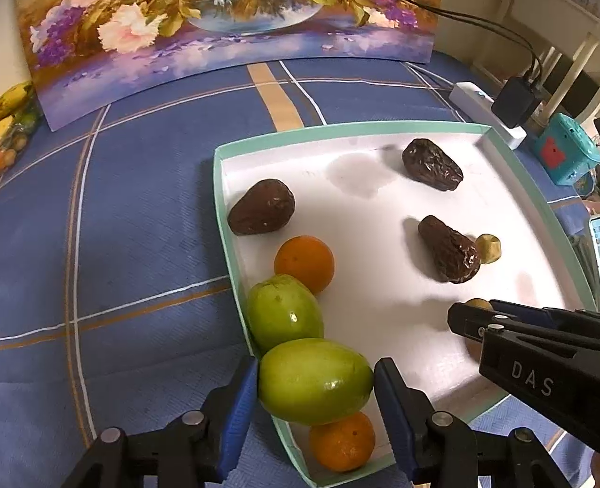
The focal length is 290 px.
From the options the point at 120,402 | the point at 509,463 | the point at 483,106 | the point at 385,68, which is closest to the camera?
the point at 509,463

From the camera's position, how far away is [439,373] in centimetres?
15.6

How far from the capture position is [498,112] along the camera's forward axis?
0.908 ft

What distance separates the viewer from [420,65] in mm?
378

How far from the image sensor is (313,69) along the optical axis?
0.323 meters

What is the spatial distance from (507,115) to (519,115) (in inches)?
0.67

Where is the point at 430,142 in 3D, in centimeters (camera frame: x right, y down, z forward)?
(10.8, -9.0, 21.8)

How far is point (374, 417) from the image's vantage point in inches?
5.60

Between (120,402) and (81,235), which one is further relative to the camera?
(81,235)

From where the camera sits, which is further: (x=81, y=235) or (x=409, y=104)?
(x=409, y=104)

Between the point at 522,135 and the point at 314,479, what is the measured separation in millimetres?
423

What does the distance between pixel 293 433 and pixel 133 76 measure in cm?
41.2

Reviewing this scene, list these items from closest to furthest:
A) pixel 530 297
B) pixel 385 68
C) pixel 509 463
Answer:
pixel 509 463
pixel 530 297
pixel 385 68

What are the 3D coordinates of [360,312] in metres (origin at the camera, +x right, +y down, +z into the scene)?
(0.038, 0.042, 0.174)

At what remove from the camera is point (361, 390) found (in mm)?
104

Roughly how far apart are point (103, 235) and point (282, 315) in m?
0.166

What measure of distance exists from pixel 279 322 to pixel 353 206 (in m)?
0.116

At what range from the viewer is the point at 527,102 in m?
0.231

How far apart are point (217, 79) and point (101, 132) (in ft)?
0.489

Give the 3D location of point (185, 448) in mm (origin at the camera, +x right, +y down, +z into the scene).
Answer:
(-30, 51, 56)

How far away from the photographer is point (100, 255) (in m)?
0.185

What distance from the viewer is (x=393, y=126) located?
23.2cm
